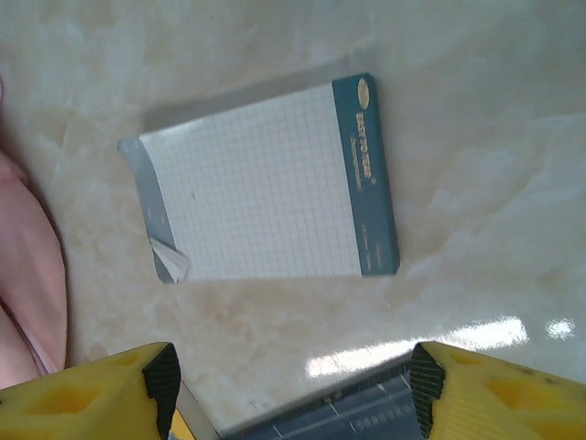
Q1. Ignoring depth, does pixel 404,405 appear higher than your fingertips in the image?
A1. no

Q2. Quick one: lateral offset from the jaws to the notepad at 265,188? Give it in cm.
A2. 1.5 centimeters left

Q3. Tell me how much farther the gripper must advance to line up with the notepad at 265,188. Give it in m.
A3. 0.106 meters

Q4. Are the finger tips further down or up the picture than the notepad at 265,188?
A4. down

